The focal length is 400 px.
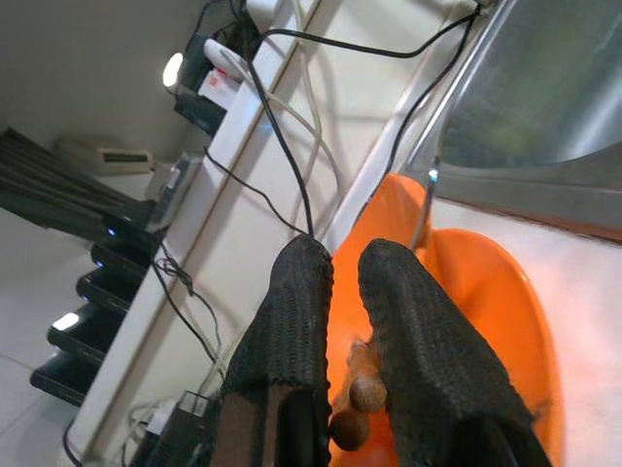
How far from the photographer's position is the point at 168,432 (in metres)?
0.542

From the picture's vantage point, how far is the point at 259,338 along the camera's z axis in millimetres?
67

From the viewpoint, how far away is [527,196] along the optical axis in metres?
0.225

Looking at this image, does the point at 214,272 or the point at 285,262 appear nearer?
the point at 285,262

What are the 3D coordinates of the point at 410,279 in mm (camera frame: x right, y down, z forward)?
(19, 8, 78)

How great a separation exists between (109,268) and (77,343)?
0.137 meters

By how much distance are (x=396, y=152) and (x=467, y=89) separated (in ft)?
0.430

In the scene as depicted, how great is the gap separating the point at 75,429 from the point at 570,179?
759 mm

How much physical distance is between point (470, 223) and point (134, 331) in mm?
524

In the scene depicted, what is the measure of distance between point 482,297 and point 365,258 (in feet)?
0.429

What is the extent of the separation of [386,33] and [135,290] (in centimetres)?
56.7

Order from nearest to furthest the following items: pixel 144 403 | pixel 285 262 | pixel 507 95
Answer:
pixel 285 262, pixel 507 95, pixel 144 403

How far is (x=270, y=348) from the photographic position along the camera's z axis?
64mm

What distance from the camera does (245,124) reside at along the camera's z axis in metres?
0.534

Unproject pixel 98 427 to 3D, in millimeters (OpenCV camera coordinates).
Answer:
(-357, 312, 641)

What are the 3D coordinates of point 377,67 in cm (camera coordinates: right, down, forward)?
(9.0, -24.4, 55.7)

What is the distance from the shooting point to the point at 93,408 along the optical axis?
2.048ft

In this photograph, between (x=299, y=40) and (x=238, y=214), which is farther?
(x=238, y=214)

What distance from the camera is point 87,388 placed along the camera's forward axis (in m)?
0.681

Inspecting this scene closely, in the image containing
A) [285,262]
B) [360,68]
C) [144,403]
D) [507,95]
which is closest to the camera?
[285,262]

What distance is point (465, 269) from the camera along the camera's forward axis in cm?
22.0

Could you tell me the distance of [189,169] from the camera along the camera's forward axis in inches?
20.25
